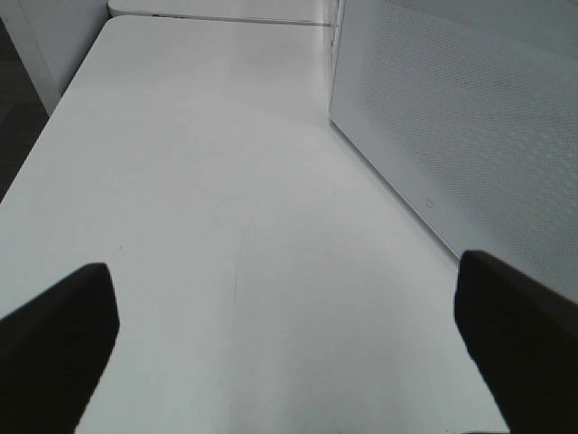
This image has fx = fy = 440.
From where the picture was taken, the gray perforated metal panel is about 34 centimeters away.
